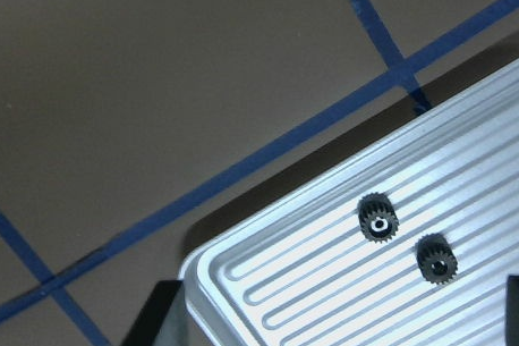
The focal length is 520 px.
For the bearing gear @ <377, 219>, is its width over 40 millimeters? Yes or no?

No.

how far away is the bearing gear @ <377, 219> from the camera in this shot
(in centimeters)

29.2 centimeters.

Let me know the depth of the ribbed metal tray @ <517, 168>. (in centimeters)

29.6 centimeters.

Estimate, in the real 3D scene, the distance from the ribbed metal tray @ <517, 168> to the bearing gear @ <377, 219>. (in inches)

3.3 inches.

